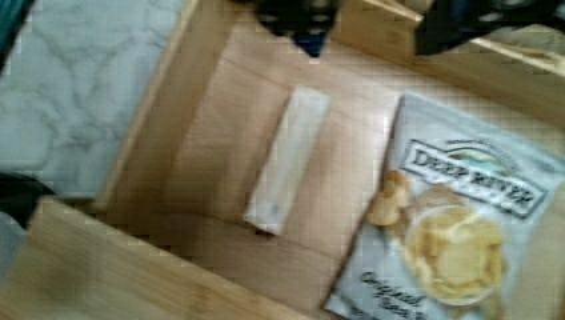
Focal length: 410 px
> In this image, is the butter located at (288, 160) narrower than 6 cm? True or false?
True.
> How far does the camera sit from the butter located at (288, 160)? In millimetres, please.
319
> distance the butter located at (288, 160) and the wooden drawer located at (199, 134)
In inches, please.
3.5
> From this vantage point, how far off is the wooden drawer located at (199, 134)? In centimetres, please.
35.8
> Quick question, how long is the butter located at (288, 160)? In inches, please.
4.6
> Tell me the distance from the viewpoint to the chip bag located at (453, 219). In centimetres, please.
29.6
